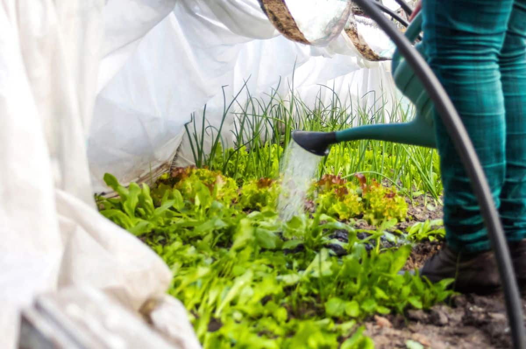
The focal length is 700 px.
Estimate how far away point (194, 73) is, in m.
2.668
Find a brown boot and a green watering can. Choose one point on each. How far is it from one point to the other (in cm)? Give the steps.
Brown boot: pixel (464, 270), depth ~ 174.7 cm
Green watering can: pixel (389, 130), depth ~ 189.0 cm
Gap in the image plane ~ 39.6 cm
Depth gap = 189.0 - 174.7 = 14.3 cm
Straight-line distance = sqrt(gap in the image plane**2 + depth gap**2) = sqrt(39.6**2 + 14.3**2) = 42.1 cm
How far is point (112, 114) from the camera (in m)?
2.378
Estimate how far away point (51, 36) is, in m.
1.631
